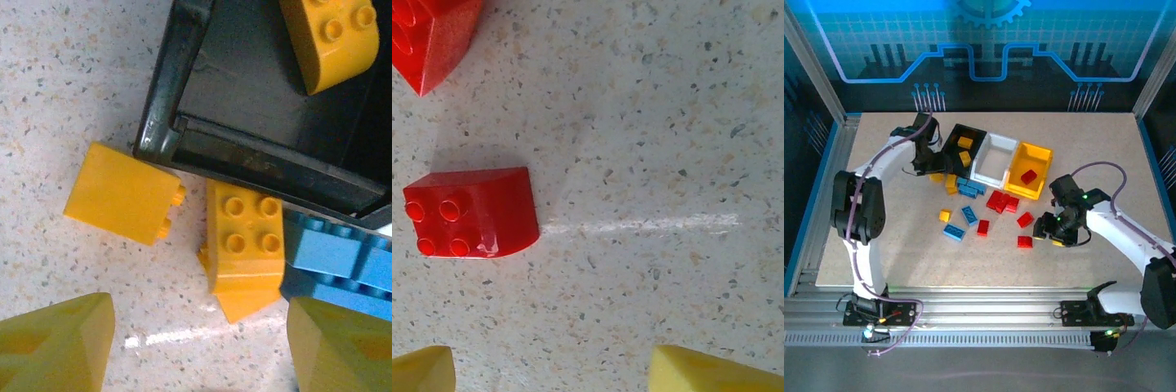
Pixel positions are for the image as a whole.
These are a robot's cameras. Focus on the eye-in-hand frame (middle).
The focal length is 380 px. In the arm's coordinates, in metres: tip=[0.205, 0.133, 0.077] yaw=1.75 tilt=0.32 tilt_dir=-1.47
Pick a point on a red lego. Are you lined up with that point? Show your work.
Red lego: at (471, 214)
Where the gripper would land: (603, 240)
Gap right in the picture ≈ -0.048 m
Gap up in the picture ≈ 0.015 m
Picture right, in the arm's axes = (cos(yaw), sin(yaw)) = (cos(1.75), sin(1.75)) = (-0.178, 0.984)
Picture up, in the arm's axes = (-sin(yaw), cos(yaw)) = (-0.984, -0.178)
Move = gap right × picture right + gap up × picture up = -0.048 × (-0.178, 0.984) + 0.015 × (-0.984, -0.178) = (-0.006, -0.050) m
Goal = tip + move = (0.205, 0.133) + (-0.006, -0.050) = (0.199, 0.083) m
Distance to move = √((-0.006)² + (-0.050)²) = 0.050 m
Lined up (within 0.02 m)? 0.050 ≥ 0.02, so no
